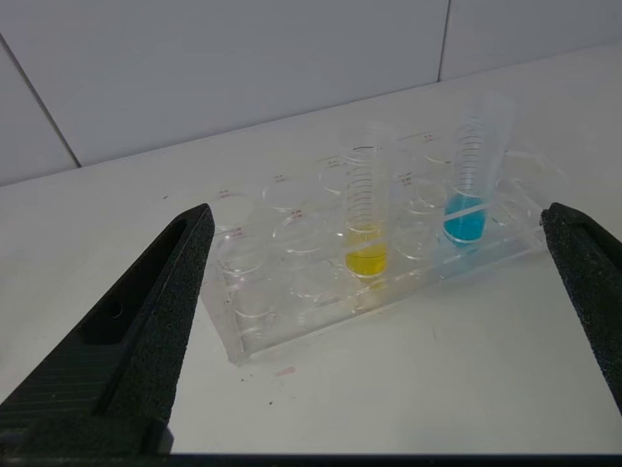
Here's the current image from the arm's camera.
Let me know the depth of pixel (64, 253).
35.1cm.
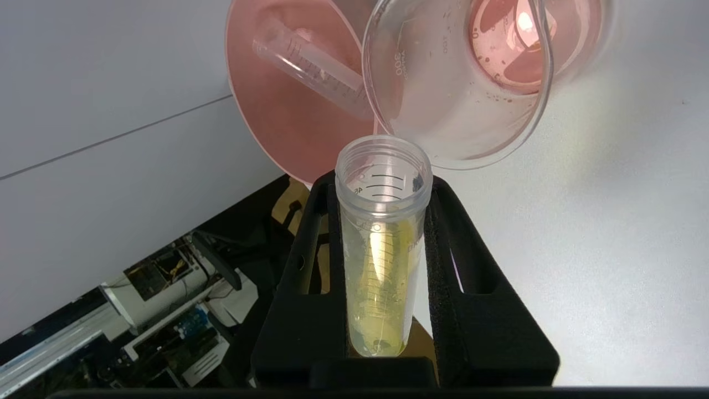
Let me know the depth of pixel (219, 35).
36.3cm.
